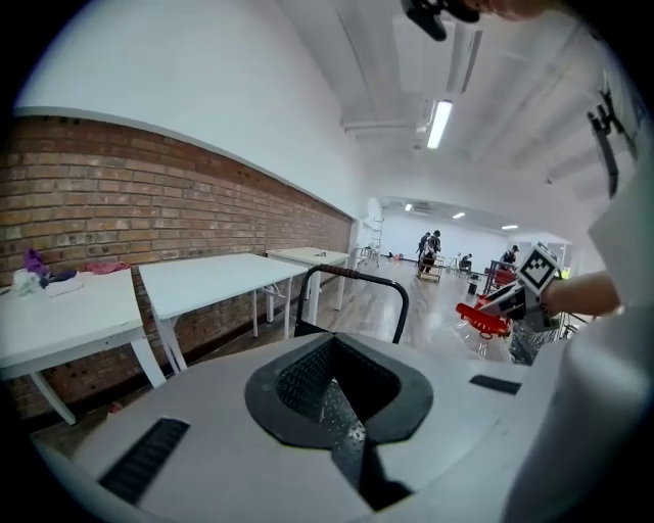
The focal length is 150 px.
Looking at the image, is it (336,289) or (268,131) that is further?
(336,289)

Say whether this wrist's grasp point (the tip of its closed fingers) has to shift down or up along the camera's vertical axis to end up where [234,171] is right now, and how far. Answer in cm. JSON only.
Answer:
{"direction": "up", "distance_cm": 69.7}

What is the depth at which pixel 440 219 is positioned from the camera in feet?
15.97

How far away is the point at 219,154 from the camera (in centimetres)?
77.6

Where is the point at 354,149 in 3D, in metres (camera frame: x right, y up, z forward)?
(0.479, 2.189, 2.659)

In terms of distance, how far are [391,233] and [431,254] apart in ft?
5.82

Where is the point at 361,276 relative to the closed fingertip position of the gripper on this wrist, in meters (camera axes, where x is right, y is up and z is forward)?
(0.131, -0.018, 0.562)

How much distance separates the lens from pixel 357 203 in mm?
3442

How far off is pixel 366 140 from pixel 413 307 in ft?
10.98

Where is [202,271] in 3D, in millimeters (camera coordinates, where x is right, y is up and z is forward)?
(-618, -54, 630)

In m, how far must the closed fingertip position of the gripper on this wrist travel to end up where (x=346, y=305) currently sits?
2.15

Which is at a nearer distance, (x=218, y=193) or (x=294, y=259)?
(x=218, y=193)

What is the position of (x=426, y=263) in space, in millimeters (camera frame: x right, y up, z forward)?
(3015, -90, 4366)

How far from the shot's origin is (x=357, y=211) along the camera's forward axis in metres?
3.53

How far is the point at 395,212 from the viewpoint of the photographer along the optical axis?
212.04 inches

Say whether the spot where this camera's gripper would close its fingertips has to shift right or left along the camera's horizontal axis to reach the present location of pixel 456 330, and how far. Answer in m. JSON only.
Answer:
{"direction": "right", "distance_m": 1.679}

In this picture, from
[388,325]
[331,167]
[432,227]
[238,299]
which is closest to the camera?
[238,299]

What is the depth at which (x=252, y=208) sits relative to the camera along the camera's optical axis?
116.2cm

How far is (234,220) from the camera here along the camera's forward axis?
102.6 cm

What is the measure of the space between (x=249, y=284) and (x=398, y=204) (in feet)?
18.92

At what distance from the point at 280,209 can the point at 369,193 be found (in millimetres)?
2908

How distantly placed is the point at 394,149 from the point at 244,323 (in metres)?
4.41

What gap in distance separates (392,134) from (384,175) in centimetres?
112.3

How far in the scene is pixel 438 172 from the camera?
290.2cm

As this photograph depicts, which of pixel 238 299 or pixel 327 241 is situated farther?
pixel 327 241

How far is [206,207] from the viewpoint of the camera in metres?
0.81

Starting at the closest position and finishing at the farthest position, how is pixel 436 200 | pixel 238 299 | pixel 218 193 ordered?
pixel 218 193
pixel 238 299
pixel 436 200
